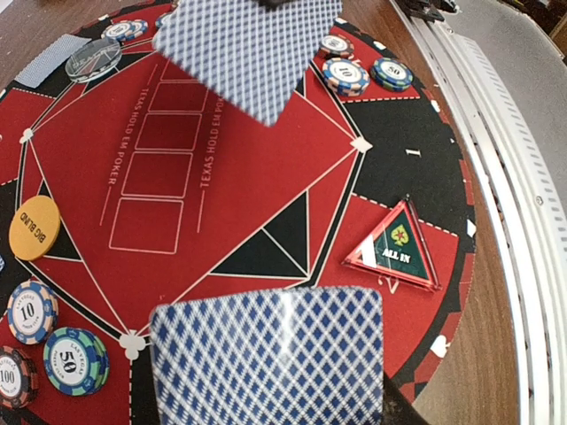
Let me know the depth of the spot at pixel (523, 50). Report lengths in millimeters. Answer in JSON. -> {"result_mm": 380}
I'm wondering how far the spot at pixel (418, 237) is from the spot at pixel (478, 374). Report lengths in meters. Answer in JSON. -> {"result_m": 0.110}
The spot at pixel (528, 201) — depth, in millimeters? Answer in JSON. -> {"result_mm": 225}
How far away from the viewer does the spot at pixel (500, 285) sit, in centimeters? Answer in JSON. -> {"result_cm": 18.9}
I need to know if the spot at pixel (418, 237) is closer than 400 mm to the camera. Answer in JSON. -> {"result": true}
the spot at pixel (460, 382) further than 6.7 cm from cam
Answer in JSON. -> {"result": true}
